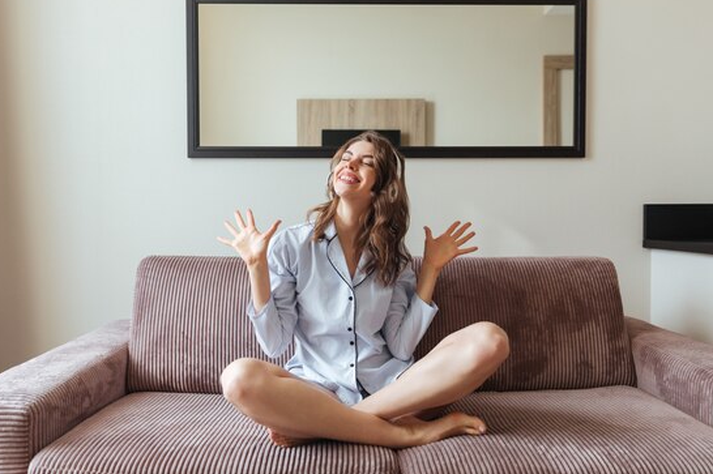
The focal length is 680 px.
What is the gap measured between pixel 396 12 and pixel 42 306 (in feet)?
5.64

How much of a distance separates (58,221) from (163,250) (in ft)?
1.33

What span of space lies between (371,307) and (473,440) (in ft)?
1.47

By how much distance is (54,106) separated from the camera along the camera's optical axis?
2.51 metres

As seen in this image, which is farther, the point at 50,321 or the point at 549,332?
the point at 50,321

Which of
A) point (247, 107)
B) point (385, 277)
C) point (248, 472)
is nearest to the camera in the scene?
point (248, 472)

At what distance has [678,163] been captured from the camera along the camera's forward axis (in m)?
2.61

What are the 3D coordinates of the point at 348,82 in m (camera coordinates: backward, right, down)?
(-2.52, -0.03, -0.57)

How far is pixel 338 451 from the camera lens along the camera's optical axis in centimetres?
148

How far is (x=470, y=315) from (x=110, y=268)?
138 centimetres

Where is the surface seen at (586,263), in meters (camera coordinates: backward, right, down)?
(-2.11, 0.71, 0.08)

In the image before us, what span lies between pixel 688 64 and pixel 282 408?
2072 millimetres

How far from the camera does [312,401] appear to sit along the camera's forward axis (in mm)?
1499

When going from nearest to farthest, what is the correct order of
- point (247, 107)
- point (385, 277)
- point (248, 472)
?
point (248, 472), point (385, 277), point (247, 107)

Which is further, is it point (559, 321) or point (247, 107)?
point (247, 107)

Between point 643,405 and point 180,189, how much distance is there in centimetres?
171

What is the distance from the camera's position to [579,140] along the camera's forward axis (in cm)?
255

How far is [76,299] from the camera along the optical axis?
2558 mm

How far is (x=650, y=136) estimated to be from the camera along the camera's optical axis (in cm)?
259

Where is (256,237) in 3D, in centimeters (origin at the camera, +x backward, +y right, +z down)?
(-172, -25, 0)

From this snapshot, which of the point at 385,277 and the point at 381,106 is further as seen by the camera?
the point at 381,106

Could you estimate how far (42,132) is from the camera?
99.1 inches

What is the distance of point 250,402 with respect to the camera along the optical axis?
1.47m
